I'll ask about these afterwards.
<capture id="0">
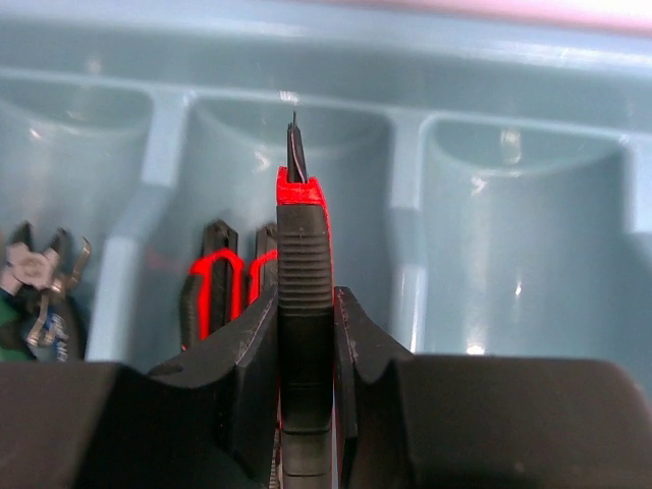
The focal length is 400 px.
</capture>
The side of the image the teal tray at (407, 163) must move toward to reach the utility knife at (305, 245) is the left.
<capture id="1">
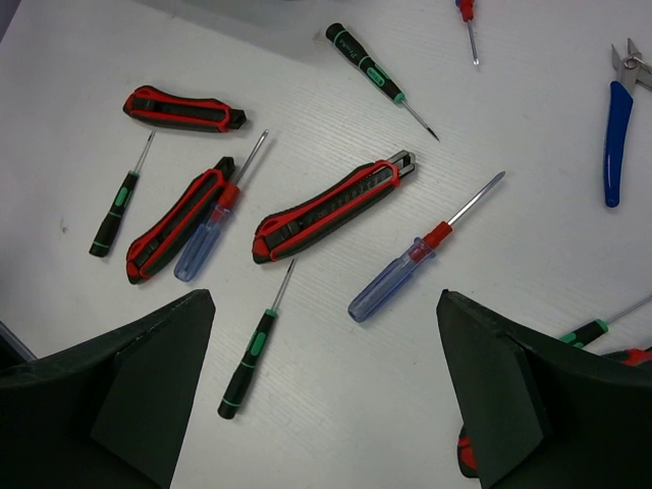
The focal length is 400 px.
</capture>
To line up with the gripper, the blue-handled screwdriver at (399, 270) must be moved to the left in this image.
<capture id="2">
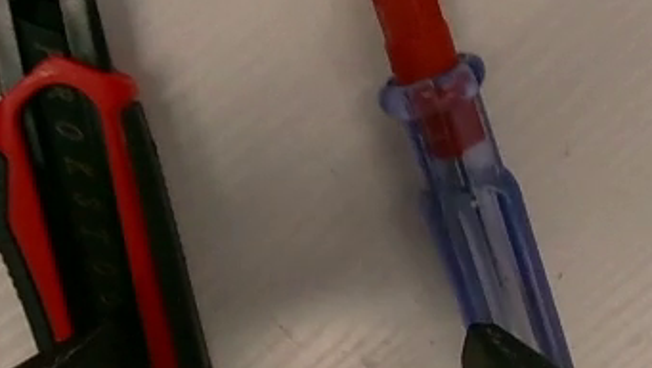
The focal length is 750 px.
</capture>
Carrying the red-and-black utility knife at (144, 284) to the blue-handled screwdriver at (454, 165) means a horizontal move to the right in the frame.
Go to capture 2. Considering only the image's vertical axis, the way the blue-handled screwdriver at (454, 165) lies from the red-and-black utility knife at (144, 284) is up.
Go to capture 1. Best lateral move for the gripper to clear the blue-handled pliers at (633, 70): left.
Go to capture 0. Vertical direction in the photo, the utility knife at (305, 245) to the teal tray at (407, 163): up.
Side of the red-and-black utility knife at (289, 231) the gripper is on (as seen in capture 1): right
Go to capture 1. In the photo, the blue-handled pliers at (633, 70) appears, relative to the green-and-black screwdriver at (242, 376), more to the right.
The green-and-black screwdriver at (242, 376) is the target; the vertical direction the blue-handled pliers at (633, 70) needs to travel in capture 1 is down.
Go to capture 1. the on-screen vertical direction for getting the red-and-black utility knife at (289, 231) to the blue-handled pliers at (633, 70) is up
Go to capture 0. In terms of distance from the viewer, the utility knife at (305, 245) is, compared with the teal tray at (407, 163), closer.
